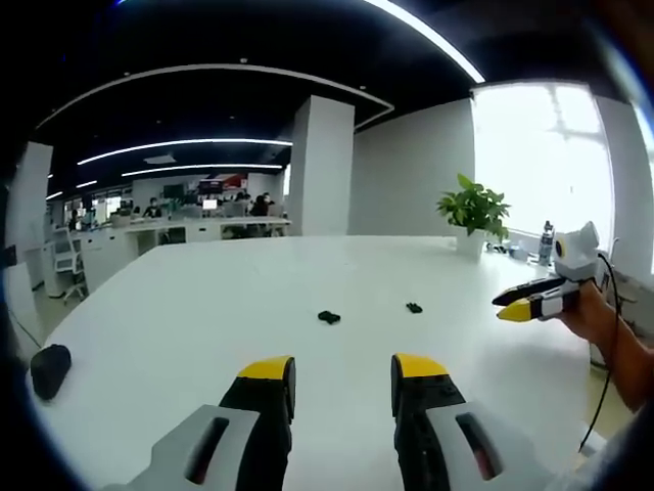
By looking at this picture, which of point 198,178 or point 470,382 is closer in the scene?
point 470,382

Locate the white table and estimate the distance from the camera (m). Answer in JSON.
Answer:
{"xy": [184, 307], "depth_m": 0.284}

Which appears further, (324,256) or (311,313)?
(324,256)

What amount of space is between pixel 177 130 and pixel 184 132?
0.183 m

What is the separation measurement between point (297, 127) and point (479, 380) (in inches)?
130.09

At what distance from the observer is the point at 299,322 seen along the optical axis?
288 millimetres

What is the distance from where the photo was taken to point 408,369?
88mm

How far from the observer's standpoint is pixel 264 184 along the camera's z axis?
5.185 metres

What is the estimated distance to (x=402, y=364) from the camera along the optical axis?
9.3cm

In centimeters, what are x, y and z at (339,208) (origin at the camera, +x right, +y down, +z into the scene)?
(4.7, -67.0, 290.9)

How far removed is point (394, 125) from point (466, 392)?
352.0 centimetres

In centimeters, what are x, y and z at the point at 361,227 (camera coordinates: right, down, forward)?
(44.0, -52.7, 380.6)

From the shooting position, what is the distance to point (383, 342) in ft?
0.819

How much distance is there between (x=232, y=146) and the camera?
14.743 feet

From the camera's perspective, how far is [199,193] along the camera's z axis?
406.0cm

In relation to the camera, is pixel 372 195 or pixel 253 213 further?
pixel 253 213

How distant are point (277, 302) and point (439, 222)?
2541 mm

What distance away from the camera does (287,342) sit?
24.1 cm

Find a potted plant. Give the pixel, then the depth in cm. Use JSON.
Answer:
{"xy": [472, 213], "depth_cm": 78.9}
